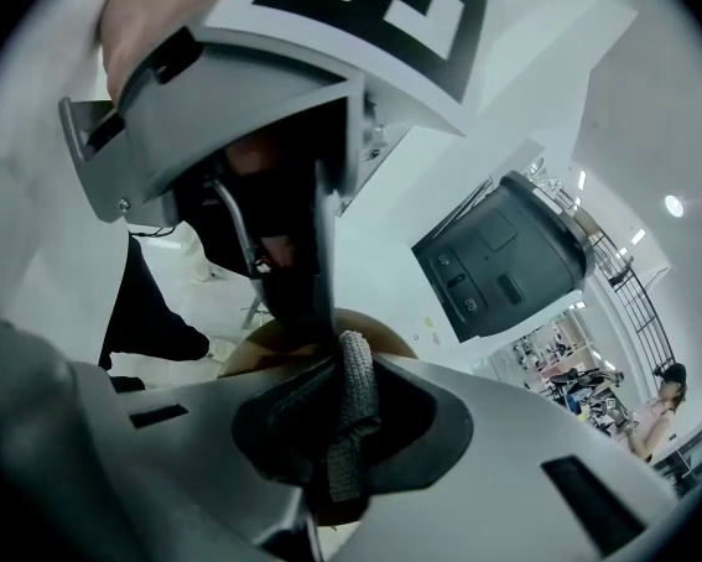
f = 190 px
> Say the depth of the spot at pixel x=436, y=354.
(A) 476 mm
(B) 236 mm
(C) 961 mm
(A)
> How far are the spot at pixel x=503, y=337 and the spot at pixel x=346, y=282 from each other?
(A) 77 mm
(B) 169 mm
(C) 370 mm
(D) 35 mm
(C)
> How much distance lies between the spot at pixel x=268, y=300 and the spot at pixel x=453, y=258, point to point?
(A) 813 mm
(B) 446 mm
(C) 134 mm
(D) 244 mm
(A)
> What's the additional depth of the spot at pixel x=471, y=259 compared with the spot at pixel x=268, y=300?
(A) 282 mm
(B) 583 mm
(B)
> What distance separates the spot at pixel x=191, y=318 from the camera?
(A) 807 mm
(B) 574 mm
(A)
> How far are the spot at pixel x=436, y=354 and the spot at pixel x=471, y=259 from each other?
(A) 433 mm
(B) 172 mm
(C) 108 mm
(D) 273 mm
(A)
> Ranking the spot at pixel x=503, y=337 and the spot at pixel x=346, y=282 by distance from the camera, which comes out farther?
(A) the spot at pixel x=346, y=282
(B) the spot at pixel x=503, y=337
(A)
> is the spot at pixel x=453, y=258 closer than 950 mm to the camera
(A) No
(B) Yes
(B)
